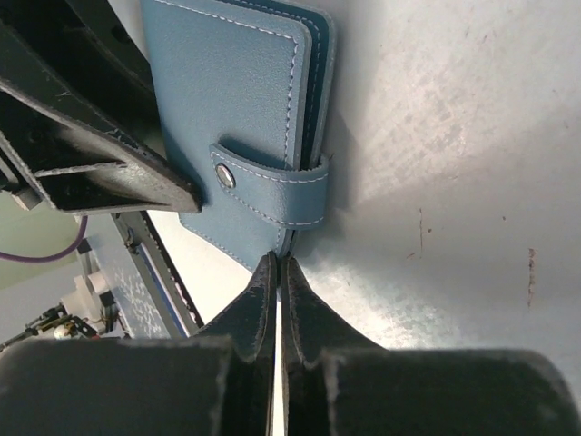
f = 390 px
How much lateral travel brings the tool tip in line with the dark-blue card holder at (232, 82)? Give it in centimetres. Use a full sentence.
The side offset from the fingertips to the dark-blue card holder works out to 1.4 cm left.

How much more must the gripper move forward for its fingers to be level with the dark-blue card holder? Give it in centimetres. Use a full sentence.
The dark-blue card holder lies ahead of the gripper tips, along the gripper axis, by 2.6 cm.

